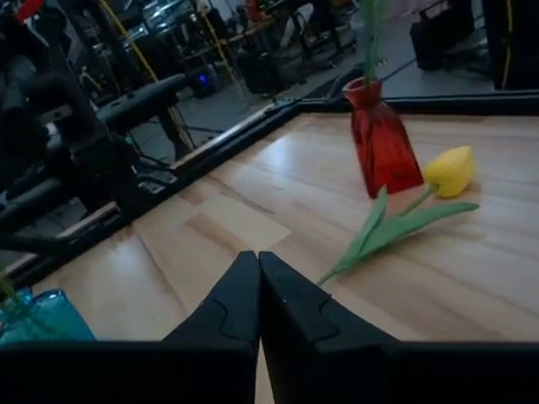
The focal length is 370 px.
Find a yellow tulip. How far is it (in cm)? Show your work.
Location: (449, 172)
Edges: (433, 186), (472, 157)
Size in the image = √((472 - 433)² + (186 - 157)²) = 49 px
True size ≈ 4.0 cm
Depth = focal length · true size / size in the image = 370 · 4.0 / 49 = 30.2 cm
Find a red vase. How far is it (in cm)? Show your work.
Location: (384, 150)
Edges: (367, 86), (396, 191)
Size in the image = √((396 - 367)² + (191 - 86)²) = 109 px
True size ≈ 10.5 cm
Depth = focal length · true size / size in the image = 370 · 10.5 / 109 = 35.6 cm
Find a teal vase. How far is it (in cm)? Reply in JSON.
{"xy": [39, 318], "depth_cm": 30.3}
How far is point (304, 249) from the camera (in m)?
0.349
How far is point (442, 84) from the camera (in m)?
2.495
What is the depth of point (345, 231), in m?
0.343
